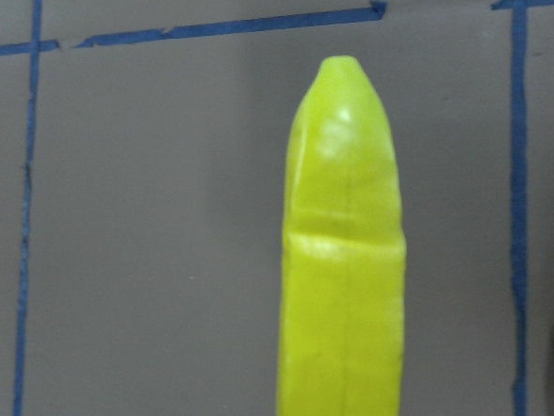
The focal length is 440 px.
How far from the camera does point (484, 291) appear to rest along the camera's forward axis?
28.4cm

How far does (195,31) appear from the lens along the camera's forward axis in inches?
13.98

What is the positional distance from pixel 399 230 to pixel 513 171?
0.212 m

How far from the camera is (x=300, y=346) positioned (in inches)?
4.25

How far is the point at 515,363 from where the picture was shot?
0.276m

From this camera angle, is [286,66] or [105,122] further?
[105,122]

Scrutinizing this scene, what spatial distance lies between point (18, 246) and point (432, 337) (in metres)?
0.356

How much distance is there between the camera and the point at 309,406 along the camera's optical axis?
0.348 ft

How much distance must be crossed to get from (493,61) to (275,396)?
0.922ft

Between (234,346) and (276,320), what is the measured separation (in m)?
0.040

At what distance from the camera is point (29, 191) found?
39.3cm

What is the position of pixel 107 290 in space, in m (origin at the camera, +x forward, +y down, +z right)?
(0.366, 0.068, -0.141)

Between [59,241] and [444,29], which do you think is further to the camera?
[59,241]

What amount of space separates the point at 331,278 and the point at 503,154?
23.0cm

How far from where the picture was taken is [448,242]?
293 millimetres

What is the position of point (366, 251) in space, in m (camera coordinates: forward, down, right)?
(0.109, 0.011, 0.023)

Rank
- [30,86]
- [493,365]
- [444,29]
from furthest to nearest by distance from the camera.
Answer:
[30,86], [444,29], [493,365]

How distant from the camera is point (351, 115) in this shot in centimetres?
11.4

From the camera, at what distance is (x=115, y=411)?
0.358 meters

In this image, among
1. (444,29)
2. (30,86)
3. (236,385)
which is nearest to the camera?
(444,29)

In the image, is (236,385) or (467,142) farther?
(236,385)

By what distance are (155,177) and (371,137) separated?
27.5 cm

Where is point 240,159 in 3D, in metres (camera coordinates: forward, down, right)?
(0.338, -0.037, -0.028)
